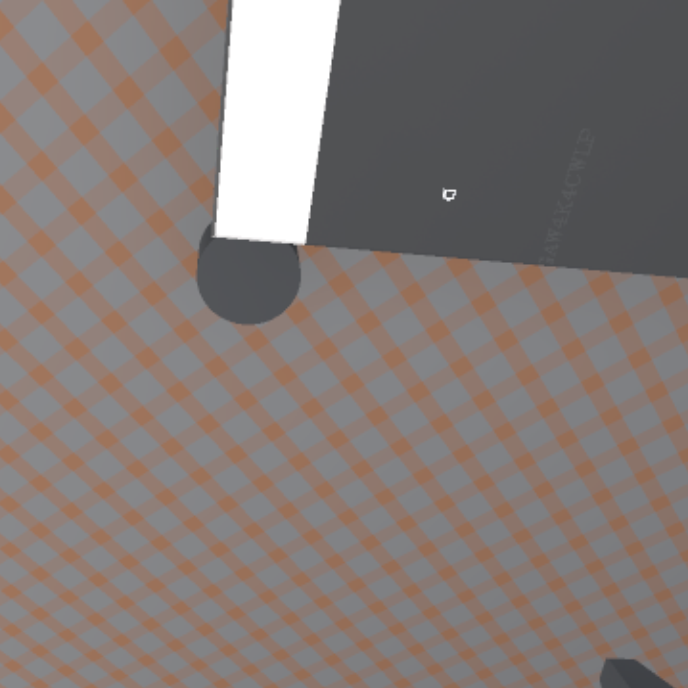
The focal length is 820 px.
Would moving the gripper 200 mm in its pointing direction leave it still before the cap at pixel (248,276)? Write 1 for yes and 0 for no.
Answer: 0
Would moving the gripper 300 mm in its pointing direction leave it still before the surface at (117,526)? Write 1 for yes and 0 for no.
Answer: 0
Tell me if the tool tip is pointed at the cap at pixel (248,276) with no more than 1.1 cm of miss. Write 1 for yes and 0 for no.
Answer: 0
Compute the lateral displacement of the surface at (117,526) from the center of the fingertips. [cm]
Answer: 4.7 left
